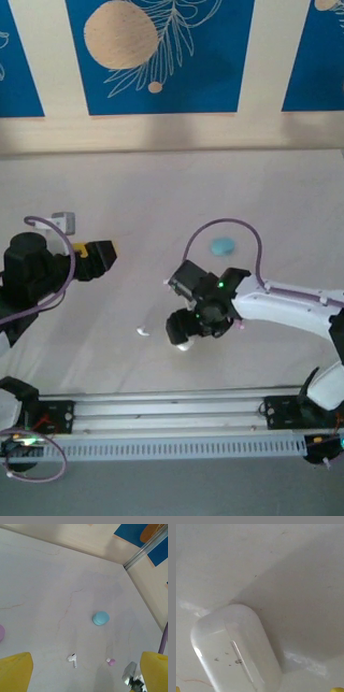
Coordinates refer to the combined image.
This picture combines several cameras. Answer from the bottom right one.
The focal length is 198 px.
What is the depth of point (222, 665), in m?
0.115
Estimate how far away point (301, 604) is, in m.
0.111
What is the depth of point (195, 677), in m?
0.145
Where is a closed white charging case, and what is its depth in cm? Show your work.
Position in the image: (236, 654)
Edge pixels: (204, 669), (269, 642)
Size in the image = √((269 − 204)² + (669 − 642)²) = 70 px
Real size ≈ 4.3 cm
Distance = focal length × real size ÷ size in the image = 198 × 4.3 ÷ 70 = 12.2 cm
